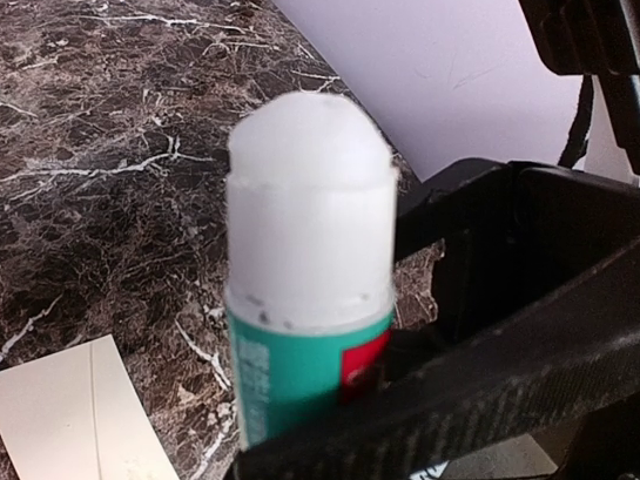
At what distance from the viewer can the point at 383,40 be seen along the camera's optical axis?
69.1 cm

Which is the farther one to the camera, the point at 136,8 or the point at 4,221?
the point at 136,8

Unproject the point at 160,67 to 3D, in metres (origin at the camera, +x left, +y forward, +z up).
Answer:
(0.194, 0.439, 0.214)

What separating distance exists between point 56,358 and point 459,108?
68.0 cm

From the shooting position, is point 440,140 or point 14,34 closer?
point 14,34

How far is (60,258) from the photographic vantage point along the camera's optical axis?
0.902ft

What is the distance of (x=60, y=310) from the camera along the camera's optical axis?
25.8 cm

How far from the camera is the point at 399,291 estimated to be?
1.636 feet

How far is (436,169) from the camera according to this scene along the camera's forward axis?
72.7 cm

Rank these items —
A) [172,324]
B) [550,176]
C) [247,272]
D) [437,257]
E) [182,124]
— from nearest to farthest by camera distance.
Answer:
[247,272], [550,176], [172,324], [182,124], [437,257]

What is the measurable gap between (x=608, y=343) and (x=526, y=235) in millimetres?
65

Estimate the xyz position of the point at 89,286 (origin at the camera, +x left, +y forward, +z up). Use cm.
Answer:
(18.1, 28.1, -3.7)

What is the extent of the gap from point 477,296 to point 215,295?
10.94 inches

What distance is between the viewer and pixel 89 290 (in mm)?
280

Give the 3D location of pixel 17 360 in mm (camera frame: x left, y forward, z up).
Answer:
(214, 221, -86)

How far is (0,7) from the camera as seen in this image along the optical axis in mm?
328

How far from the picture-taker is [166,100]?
0.420 m

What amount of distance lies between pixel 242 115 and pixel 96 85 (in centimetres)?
18.4

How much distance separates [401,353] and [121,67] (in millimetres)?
454

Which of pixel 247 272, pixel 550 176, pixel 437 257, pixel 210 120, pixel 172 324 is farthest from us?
pixel 437 257

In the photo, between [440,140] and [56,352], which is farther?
[440,140]

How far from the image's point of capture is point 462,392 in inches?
1.62

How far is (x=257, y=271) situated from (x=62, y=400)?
0.893 feet
